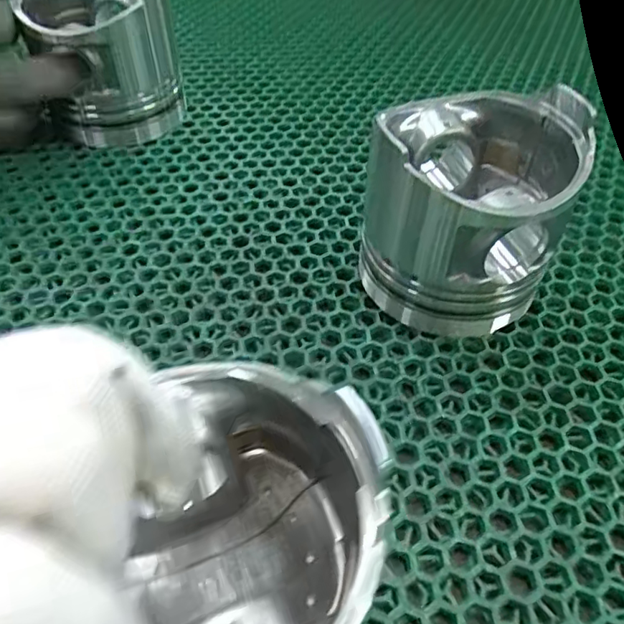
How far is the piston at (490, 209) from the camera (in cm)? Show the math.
Endpoints: (476, 91), (476, 336)
Real size ~ 11.3 cm
Size in the image = 336 - 91 = 245 px
Focal length ~ 570 px
Distance from the camera = focal length * real size / size in the image = 570 * 11.3 / 245 = 26.3 cm
